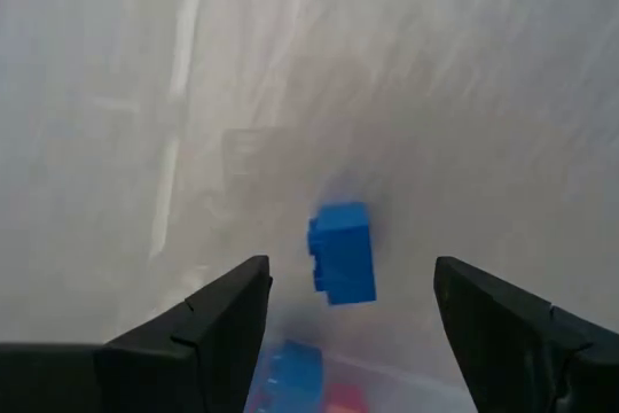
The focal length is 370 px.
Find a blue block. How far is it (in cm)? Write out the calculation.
Position in the image: (341, 251)
Opposite edges: (314, 256), (371, 251)
Apparent size = √((371 - 314)² + (256 - 251)²) = 57 px
Real size ≈ 2.2 cm
Depth = focal length · real size / apparent size = 370 · 2.2 / 57 = 14.3 cm
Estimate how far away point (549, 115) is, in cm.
15.3
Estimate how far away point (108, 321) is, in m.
0.189
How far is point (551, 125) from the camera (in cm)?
15.4
